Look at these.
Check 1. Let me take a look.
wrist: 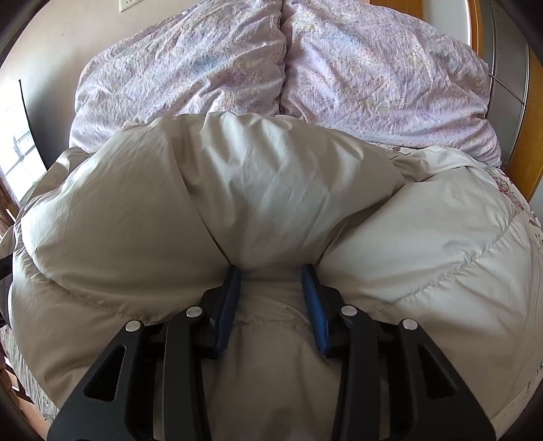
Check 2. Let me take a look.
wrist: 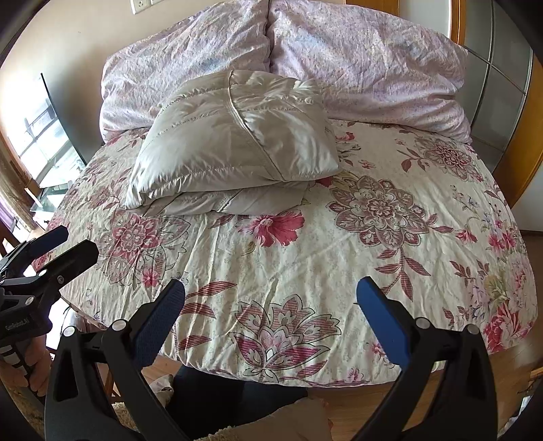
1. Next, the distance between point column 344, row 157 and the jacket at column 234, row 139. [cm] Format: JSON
{"result_cm": 20.5}
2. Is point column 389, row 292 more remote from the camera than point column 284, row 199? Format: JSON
{"result": false}
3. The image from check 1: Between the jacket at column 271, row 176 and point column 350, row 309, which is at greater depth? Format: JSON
{"result": "jacket at column 271, row 176"}
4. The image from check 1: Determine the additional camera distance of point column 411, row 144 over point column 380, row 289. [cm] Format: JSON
{"result_cm": 20.1}
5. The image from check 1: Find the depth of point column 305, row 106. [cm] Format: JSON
{"result_cm": 32.6}
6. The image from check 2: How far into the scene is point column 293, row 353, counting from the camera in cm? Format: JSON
{"result_cm": 17.4}
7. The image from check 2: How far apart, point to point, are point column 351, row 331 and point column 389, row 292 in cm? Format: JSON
{"result_cm": 6.3}
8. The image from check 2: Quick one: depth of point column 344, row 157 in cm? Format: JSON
{"result_cm": 33.7}
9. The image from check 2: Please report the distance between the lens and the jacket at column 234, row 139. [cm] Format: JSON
{"result_cm": 22.2}
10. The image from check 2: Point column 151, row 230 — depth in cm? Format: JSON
{"result_cm": 27.9}
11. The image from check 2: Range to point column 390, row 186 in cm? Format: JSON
{"result_cm": 28.8}
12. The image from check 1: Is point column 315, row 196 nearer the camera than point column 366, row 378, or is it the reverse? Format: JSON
{"result": "point column 366, row 378"}
